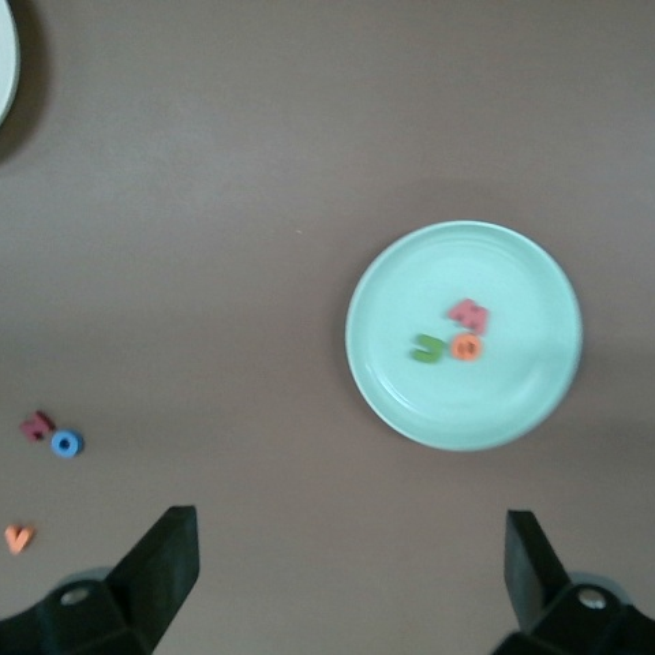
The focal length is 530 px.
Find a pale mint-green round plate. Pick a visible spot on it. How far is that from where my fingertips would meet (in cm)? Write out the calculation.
Where the fingertips would meet: pixel (356, 521), depth ≈ 16.4 cm
Pale mint-green round plate: pixel (449, 403), depth ≈ 48.1 cm
Forward = object depth − fingertip depth = 48.1 − 16.4 = 31.7 cm
Right of the fingertips ≈ 6.4 cm
Down from the fingertips ≈ 0.7 cm
Distance = √(forward² + right² + down²) = √(31.7² + 6.4² + 0.7²) = 32.3 cm
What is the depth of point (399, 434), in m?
0.494
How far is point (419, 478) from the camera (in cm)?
50.0
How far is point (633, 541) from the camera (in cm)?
50.6
